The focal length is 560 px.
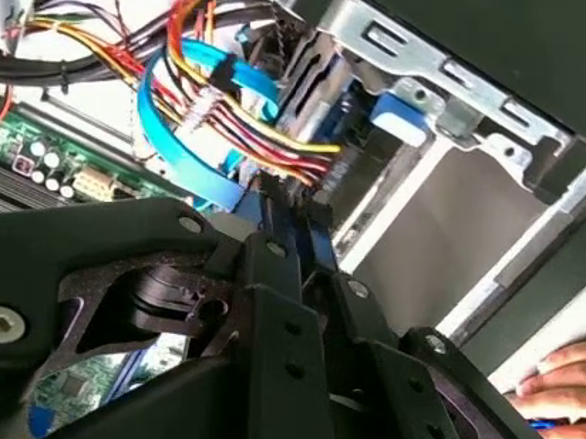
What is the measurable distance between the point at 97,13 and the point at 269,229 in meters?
0.197

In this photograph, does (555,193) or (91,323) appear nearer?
(91,323)

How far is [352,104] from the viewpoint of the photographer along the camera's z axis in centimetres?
18.6

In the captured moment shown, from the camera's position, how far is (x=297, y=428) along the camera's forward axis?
7.1 centimetres

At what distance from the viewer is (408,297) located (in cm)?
27.8

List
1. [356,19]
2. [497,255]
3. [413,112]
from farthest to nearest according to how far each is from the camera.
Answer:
[497,255] > [413,112] > [356,19]

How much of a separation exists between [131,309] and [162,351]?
1.017 ft

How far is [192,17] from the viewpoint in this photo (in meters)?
0.243

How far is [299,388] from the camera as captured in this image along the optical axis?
3.12 inches

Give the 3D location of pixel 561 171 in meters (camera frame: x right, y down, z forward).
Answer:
(0.081, -0.014, 0.178)

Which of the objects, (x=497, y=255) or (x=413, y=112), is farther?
(x=497, y=255)

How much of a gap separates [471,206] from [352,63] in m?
0.105

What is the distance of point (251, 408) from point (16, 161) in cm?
29.7

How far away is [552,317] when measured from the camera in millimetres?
198

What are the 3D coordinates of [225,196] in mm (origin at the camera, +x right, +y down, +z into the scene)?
(-19, -6, 155)

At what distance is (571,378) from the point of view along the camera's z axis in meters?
0.412

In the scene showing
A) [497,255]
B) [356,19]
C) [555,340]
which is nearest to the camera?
[356,19]

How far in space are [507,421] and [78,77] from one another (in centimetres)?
23.6

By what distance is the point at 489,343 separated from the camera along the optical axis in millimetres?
202

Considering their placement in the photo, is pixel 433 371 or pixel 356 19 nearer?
pixel 433 371

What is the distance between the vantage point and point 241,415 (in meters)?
0.074

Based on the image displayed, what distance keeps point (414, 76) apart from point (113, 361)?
1.053ft

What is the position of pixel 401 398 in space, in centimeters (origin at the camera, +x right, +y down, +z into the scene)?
(1.7, 2.8, 8.9)
